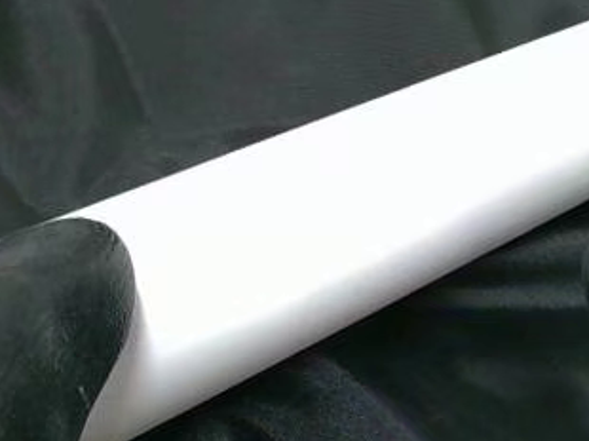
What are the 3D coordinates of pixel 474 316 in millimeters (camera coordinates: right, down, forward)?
(33, 17, 143)

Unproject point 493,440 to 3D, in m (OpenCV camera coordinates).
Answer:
(0.033, 0.036, 0.129)

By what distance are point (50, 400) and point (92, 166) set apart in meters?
0.101

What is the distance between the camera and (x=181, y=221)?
0.117 m

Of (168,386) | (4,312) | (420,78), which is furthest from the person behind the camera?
(420,78)

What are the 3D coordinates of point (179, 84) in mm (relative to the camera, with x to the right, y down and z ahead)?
(-26, -32, 180)

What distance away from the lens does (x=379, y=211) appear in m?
0.125

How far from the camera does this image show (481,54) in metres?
0.182

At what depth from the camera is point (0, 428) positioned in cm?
6.5

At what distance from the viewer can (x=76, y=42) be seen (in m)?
0.190

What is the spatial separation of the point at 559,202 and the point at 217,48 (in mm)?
90

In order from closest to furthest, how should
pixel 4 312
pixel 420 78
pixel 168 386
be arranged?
pixel 4 312, pixel 168 386, pixel 420 78

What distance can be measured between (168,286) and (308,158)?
0.110ft

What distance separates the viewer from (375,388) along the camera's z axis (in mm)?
136

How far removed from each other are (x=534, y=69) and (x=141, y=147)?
0.083 m

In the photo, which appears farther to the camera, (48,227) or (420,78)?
(420,78)

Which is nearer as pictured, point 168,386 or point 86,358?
point 86,358

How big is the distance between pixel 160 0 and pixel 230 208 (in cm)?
10.1

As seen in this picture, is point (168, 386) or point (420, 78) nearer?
point (168, 386)

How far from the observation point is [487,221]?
13.2 centimetres

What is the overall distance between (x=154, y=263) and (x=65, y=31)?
0.341ft

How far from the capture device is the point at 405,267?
12.5 cm

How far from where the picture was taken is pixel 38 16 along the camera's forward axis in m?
0.197
